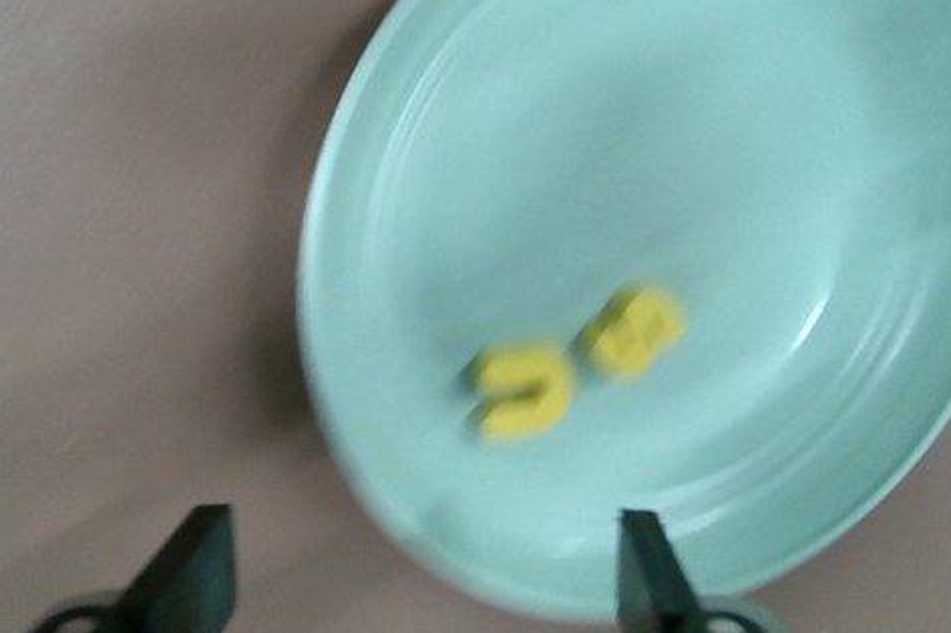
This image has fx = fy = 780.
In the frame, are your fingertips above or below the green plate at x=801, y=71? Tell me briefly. The fingertips appear below the green plate at x=801, y=71 in the frame.
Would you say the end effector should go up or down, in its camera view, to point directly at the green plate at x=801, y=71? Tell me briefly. Looks like up.
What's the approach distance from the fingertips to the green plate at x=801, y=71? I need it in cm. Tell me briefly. Still 5.6 cm.
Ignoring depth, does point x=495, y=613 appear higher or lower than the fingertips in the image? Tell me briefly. In the image, point x=495, y=613 appears lower than the fingertips.
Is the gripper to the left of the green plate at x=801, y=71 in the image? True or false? true
